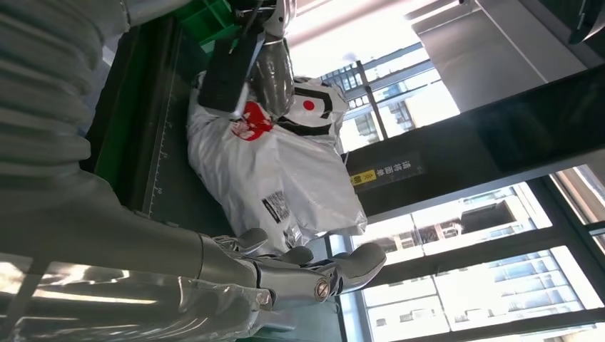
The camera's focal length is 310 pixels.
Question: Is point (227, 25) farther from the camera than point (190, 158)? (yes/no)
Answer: Yes.

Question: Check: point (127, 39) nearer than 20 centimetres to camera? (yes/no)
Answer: No.

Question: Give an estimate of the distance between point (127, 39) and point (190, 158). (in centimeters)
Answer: 19.8

